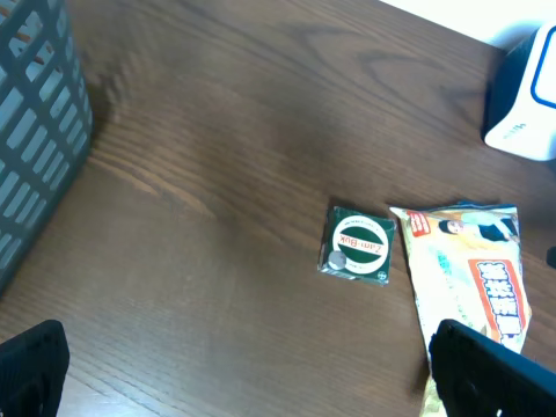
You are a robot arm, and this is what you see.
1. Tell me how far into the scene the spot at pixel 358,48 sits, measured from the camera. Report lengths in cm. Leave out the unit.
46.9
2. Is the spot at pixel 426,34 set back farther from the camera than the spot at pixel 85,104? Write 1 for yes and 0 for no.
1
3. The spot at pixel 71,101 vs the spot at pixel 518,159, which is nearer the lens?
spot at pixel 71,101
4. Is the spot at pixel 256,29 nearer to the camera than the spot at pixel 269,308, or the other way round?
spot at pixel 269,308
